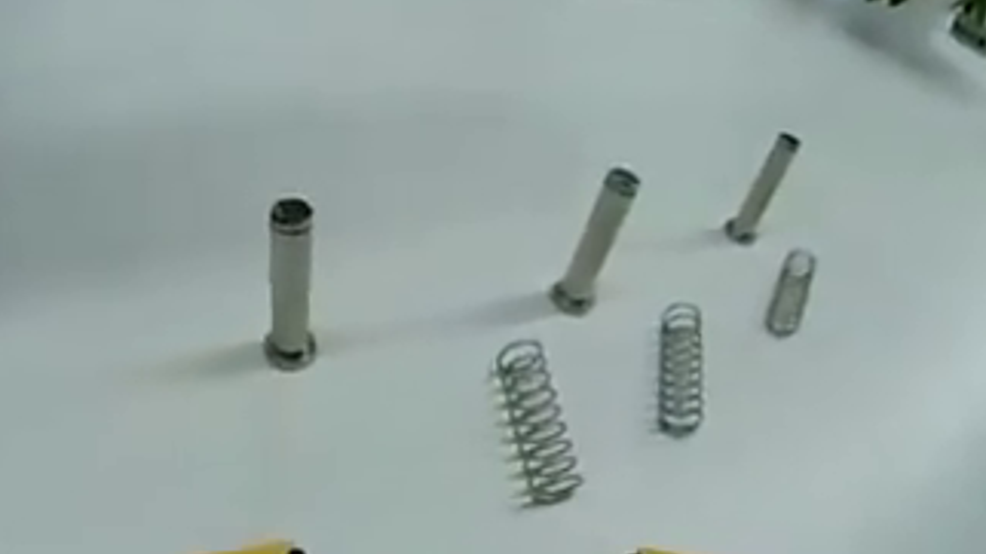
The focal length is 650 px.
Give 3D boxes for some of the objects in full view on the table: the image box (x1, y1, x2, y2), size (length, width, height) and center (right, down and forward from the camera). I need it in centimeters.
- metal pin: [263, 199, 315, 370]; [1.5, 0.8, 5.9]; [-5.9, 0.6, 18.0] cm

